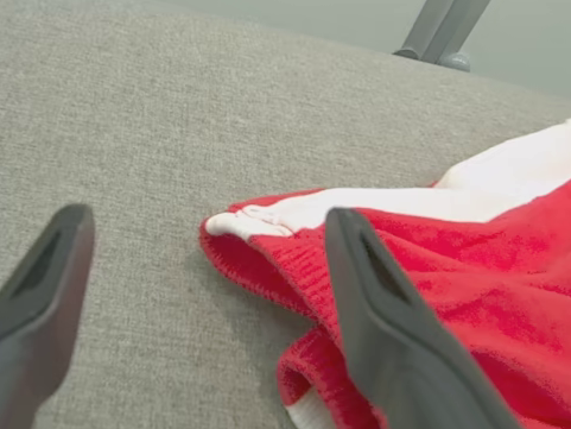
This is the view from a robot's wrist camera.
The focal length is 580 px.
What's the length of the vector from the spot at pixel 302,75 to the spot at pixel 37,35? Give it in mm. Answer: approx. 142 millimetres
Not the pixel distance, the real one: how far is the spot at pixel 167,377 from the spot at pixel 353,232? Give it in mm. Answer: approx. 94 millimetres
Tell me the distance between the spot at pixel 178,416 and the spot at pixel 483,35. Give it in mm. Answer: approx. 668 millimetres
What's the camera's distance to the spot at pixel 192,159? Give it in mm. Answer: approx. 235 millimetres
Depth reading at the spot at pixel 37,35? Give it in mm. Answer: approx. 264 millimetres
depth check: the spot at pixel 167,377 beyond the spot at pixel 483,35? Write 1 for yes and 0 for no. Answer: 0
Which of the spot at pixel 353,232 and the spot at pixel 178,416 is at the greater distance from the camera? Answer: the spot at pixel 178,416
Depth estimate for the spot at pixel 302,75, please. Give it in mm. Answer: approx. 322 millimetres
